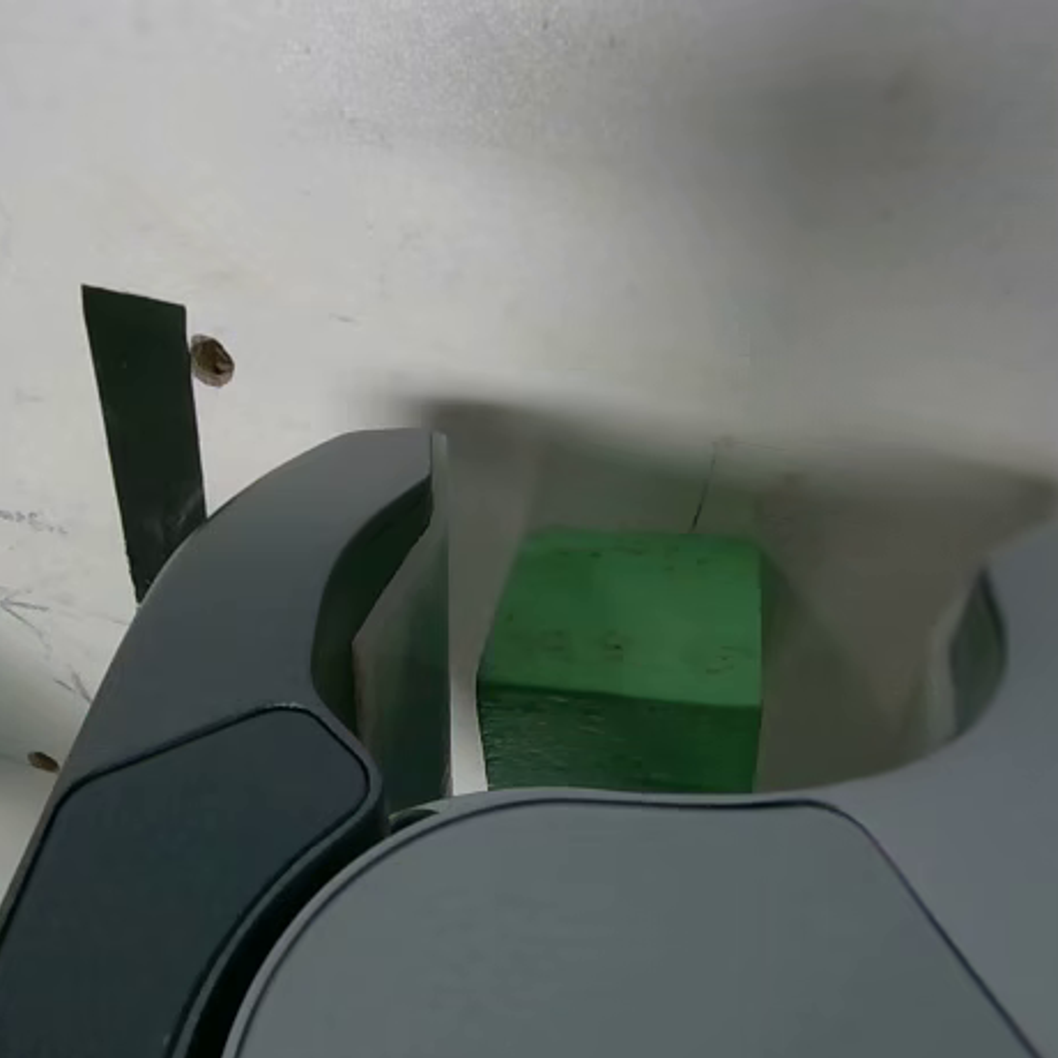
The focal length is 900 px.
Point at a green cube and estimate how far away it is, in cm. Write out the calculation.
Location: (622, 661)
Edges: (484, 658), (760, 664)
Span in the image = sqrt((760 - 484)^2 + (664 - 658)^2) = 276 px
True span ≈ 3.8 cm
Depth = focal length * true span / span in the image = 900 * 3.8 / 276 = 12.4 cm
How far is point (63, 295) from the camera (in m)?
0.15
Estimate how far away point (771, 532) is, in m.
0.15
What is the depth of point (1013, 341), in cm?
12.0
